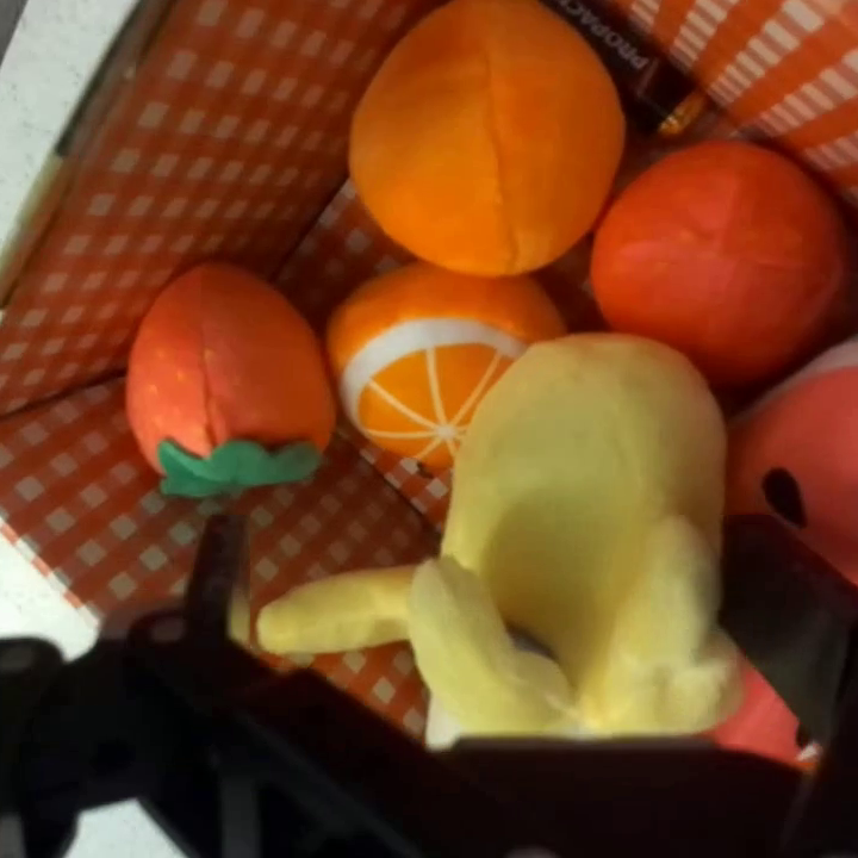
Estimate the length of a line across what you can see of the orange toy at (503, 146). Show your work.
Real size ≈ 5.2 cm
Edge pixels: (384, 63), (597, 212)
Size in the image = √((597 - 384)² + (212 - 63)²) = 260 px
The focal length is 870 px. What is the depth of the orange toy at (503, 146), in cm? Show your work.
Depth = focal length × real size / size in the image = 870 × 5.2 / 260 = 17.4 cm
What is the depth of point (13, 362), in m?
0.193
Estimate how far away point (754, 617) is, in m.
0.147
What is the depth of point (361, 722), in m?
0.091
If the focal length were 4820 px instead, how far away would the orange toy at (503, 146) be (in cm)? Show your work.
Depth = focal length × real size / size in the image = 4820 × 5.2 / 260 = 96.4 cm
